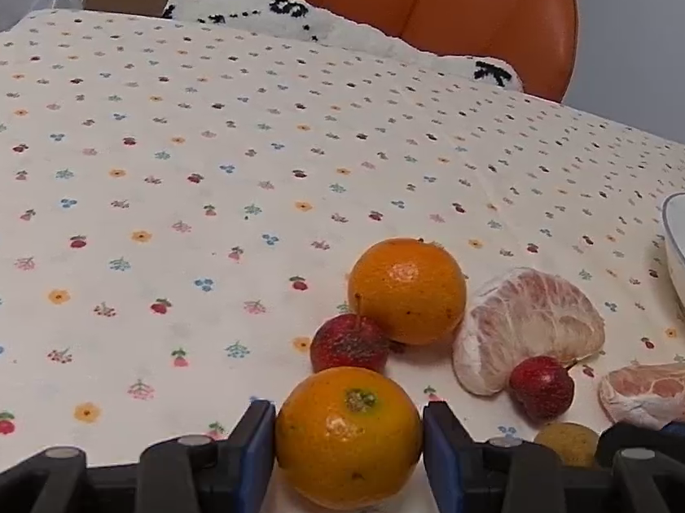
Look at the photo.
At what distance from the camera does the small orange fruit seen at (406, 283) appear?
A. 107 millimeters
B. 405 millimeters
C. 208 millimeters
C. 208 millimeters

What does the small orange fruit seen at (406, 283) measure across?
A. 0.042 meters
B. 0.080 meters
A. 0.042 meters

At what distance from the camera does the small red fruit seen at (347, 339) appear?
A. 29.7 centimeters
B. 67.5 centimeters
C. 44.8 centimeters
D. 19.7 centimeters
D. 19.7 centimeters

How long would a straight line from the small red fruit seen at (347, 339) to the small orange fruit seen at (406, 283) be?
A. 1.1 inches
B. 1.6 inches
A. 1.1 inches

